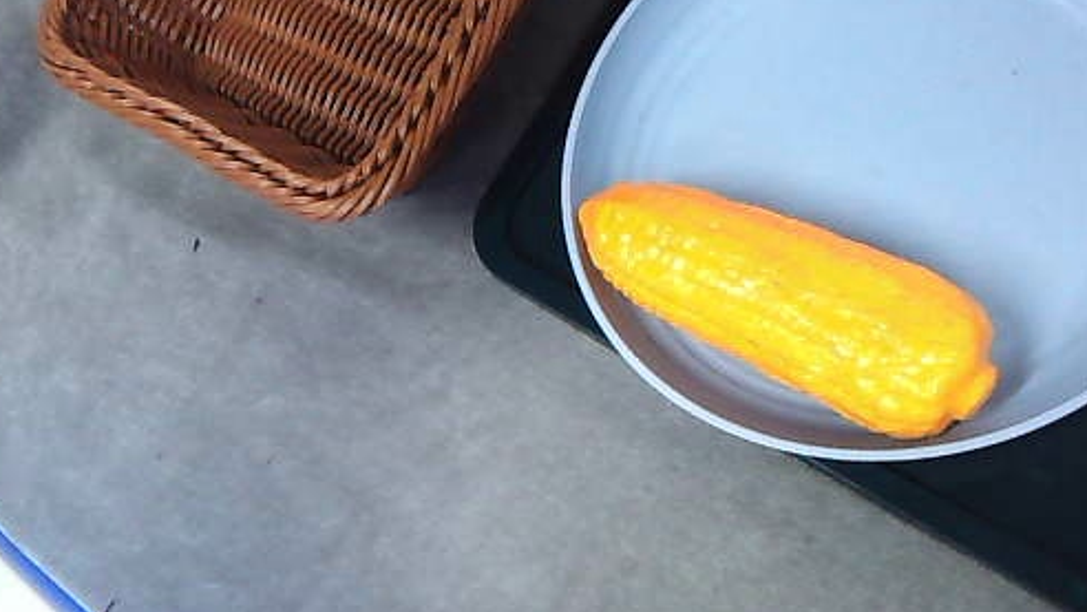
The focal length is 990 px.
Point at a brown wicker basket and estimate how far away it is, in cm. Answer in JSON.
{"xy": [288, 25], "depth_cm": 42.9}
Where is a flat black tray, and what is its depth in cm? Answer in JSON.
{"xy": [1059, 513], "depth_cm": 29.2}
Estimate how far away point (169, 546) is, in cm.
40.7
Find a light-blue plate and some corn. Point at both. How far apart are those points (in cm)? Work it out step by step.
Light-blue plate: at (906, 49), depth ≈ 33.5 cm
Corn: at (789, 303), depth ≈ 29.2 cm
Difference across the image ≈ 10.5 cm
Depth difference = 33.5 - 29.2 = 4.3 cm
Total distance = sqrt(difference across the image^2 + depth difference^2) = sqrt(10.5^2 + 4.3^2) = 11.3 cm
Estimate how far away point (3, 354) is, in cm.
46.5
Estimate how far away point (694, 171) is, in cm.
35.3
